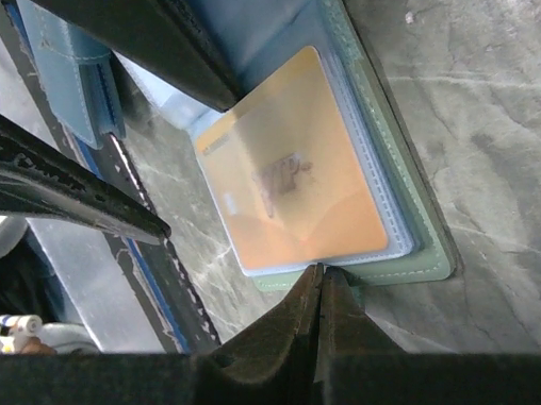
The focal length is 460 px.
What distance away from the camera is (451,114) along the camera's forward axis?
0.316ft

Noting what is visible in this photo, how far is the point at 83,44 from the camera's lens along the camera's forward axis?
20.3 cm

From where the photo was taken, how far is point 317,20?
0.110m

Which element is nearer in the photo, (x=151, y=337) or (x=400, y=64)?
(x=400, y=64)

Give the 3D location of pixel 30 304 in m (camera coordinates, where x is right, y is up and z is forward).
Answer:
(-0.501, -0.218, 1.054)

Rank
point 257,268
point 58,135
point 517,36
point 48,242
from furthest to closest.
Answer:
point 48,242 > point 58,135 > point 257,268 > point 517,36

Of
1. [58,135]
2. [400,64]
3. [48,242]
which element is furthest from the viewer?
[48,242]

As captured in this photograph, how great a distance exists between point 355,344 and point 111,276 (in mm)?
379

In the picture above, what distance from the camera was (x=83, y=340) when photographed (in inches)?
37.82

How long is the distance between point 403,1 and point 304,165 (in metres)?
0.051

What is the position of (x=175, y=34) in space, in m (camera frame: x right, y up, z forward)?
(-0.025, 0.045, 0.131)

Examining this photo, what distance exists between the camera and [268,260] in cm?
16.7

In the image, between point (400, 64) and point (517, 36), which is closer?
point (517, 36)

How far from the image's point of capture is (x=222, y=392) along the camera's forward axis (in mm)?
40

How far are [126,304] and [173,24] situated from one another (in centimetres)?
34.4

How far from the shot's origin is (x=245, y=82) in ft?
0.458

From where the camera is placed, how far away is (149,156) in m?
0.248

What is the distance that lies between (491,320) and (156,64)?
0.119 m

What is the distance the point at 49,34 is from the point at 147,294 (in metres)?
0.189

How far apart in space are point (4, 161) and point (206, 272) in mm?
150

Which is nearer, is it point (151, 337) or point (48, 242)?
point (151, 337)

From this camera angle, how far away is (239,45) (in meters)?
0.135

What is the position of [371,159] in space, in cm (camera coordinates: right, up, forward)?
(2.5, 1.0, 11.2)
